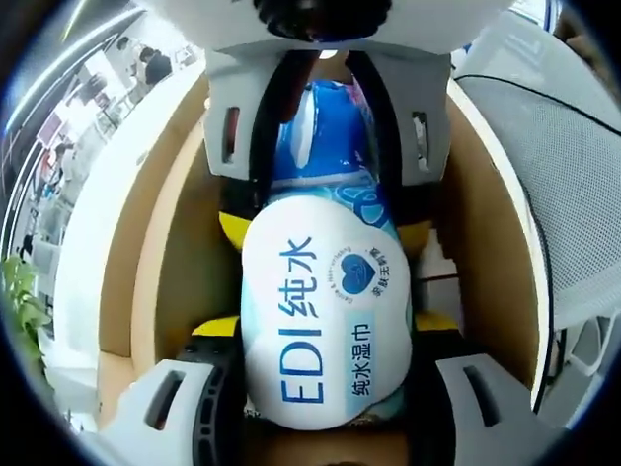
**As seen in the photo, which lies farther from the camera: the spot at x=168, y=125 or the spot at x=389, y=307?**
The spot at x=168, y=125

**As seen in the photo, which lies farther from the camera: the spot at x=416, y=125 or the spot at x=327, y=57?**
The spot at x=327, y=57

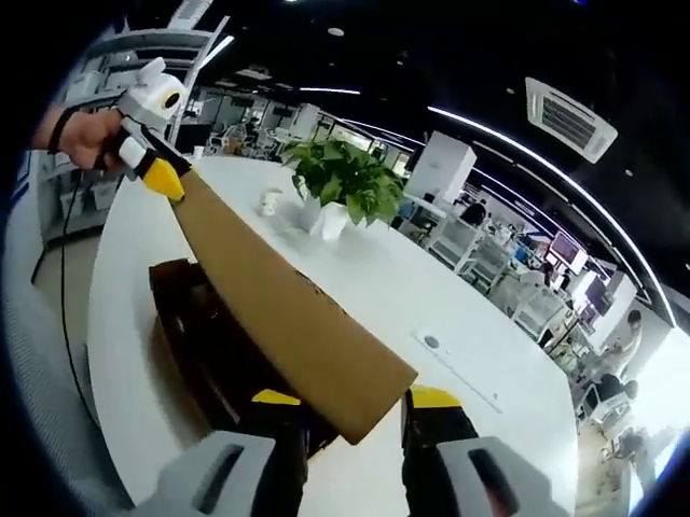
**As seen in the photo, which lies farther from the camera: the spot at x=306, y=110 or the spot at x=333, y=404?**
The spot at x=306, y=110

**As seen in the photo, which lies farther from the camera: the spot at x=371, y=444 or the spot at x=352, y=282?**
The spot at x=352, y=282

